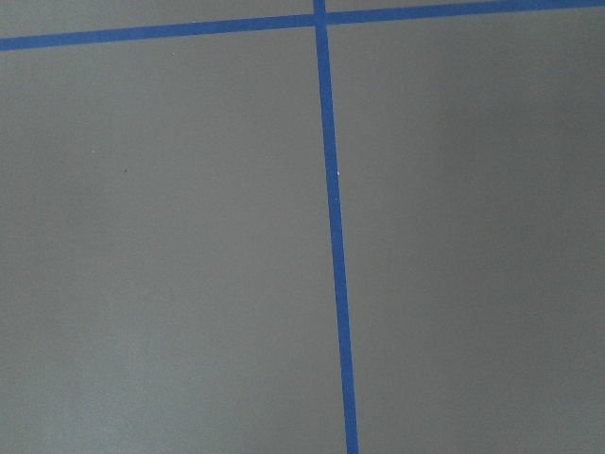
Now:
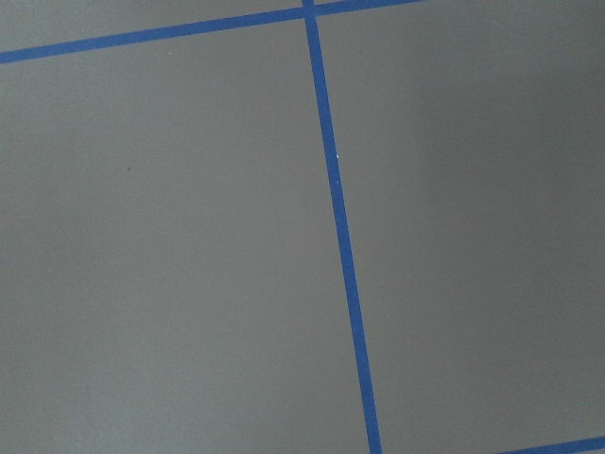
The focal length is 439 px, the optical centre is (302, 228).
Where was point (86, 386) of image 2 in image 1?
[76, 381]
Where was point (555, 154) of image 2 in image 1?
[555, 184]
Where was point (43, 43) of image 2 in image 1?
[42, 33]
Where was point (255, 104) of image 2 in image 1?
[259, 112]
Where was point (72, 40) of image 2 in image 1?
[72, 31]
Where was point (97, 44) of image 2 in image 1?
[99, 38]
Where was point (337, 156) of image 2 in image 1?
[338, 171]
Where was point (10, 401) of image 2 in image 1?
[1, 391]
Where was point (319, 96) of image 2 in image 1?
[323, 109]
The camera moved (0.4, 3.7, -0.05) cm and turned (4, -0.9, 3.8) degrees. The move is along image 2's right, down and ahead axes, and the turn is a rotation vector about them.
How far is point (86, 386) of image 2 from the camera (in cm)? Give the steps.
In image 1: (76, 381)
Lens distortion: small
Corrected for the turn = (76, 381) rotated by (-4, 0.9, -3.8) degrees = (90, 430)
Disparity in y = 430 - 386 = 44 px
Pixels from centre = 430 - 228 = 202 px
Depth = (focal length * move down - pixels from centre * move ahead) / disparity = (439 * 3.7 - 202 * (-0.05)) / 44 = (1624.3 - (-10.1)) / 44 = 1634.4 / 44 = 37.1 cm
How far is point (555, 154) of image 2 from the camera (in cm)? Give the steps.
In image 1: (555, 184)
Lens distortion: small
Corrected for the turn = (555, 184) rotated by (-4, 0.9, -3.8) degrees = (560, 198)
Disparity in y = 198 - 154 = 44 px
Pixels from centre = 198 - 228 = -30 px
Depth = (focal length * move down - pixels from centre * move ahead) / disparity = (439 * 3.7 - (-30) * (-0.05)) / 44 = (1624.3 - 1.5) / 44 = 1622.8 / 44 = 36.9 cm
